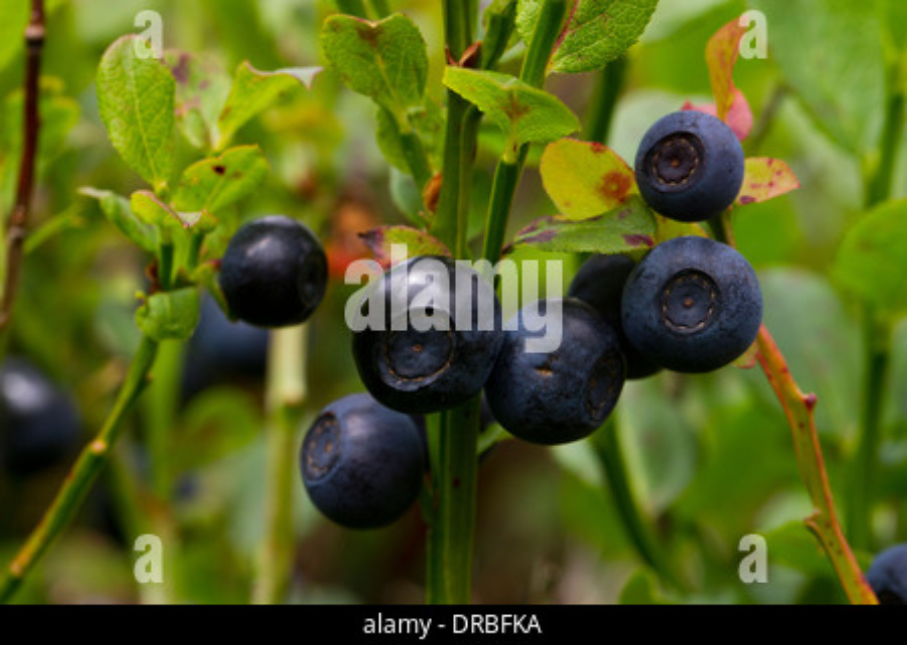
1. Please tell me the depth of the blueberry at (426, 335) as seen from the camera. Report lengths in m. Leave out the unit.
0.080
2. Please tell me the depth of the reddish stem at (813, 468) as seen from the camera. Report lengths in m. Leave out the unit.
0.090
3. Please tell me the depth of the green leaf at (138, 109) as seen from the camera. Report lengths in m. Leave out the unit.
0.089
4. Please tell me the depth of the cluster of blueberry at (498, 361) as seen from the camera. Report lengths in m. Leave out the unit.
0.084
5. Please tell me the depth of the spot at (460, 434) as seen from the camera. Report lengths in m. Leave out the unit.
0.087
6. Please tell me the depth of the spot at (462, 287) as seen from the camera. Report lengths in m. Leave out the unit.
0.080
